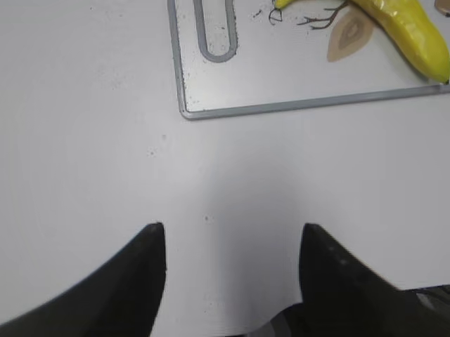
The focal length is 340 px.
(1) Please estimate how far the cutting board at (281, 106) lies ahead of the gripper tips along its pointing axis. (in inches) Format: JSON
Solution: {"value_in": 9.8}
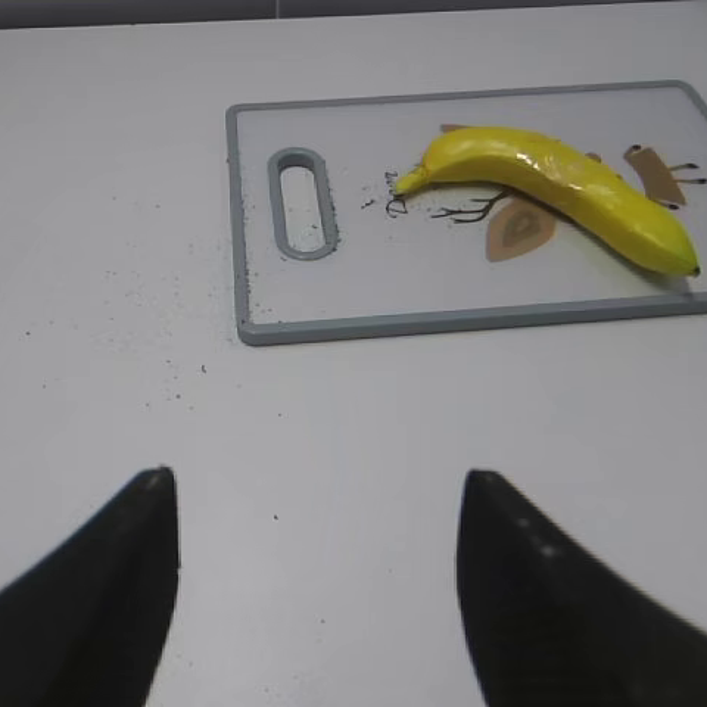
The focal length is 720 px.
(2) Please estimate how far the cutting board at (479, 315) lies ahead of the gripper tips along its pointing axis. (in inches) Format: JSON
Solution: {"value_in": 11.6}
